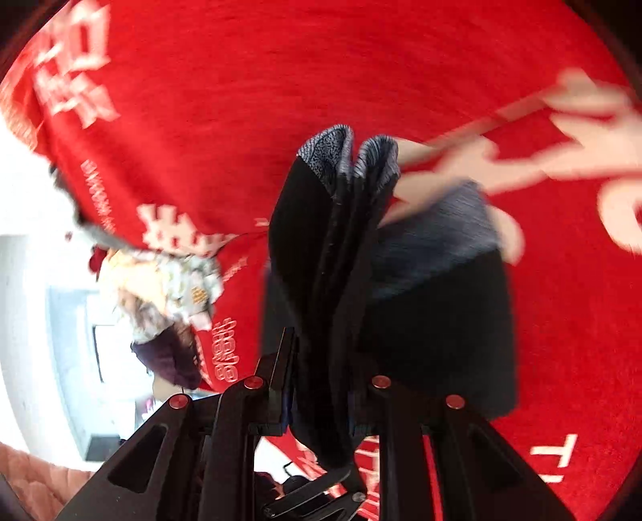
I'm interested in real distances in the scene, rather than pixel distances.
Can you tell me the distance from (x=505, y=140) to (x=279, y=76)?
0.199 meters

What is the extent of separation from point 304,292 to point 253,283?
43.6 cm

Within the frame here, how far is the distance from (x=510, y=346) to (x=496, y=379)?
0.027 metres

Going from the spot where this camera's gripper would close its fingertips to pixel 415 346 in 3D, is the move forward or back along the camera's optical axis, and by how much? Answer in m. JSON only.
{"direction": "forward", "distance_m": 0.054}

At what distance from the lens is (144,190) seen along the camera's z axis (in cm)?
37.6

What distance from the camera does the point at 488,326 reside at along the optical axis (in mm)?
149

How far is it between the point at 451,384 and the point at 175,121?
36.0 centimetres

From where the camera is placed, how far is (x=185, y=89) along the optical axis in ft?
0.510

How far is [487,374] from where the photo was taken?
0.142 m

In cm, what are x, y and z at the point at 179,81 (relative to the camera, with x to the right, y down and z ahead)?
(-12.5, -17.5, 14.8)

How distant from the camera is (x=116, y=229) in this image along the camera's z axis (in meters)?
0.570

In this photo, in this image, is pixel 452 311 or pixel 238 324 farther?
pixel 238 324

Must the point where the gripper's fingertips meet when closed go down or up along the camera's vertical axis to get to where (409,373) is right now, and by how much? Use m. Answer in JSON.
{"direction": "down", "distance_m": 0.046}

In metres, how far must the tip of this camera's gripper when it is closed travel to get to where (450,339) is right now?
0.109

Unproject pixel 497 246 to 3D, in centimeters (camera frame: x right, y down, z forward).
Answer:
(13.9, -2.0, 15.3)

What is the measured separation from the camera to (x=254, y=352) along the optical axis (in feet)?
1.671

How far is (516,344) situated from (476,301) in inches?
1.89

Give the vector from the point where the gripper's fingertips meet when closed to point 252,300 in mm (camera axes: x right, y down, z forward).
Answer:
(-138, 23, 390)

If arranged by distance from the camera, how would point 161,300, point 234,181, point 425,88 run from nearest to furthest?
point 425,88, point 234,181, point 161,300

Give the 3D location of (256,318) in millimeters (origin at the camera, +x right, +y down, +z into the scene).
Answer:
(-126, 95, 507)

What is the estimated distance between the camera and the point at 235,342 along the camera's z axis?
1.907 feet

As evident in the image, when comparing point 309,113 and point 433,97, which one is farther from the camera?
point 309,113

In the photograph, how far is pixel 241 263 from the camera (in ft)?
1.855

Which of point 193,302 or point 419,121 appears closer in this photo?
point 419,121

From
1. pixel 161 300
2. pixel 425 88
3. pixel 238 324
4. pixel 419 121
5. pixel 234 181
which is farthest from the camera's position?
pixel 161 300

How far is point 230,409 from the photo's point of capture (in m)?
0.064

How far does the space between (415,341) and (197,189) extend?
34.7 cm
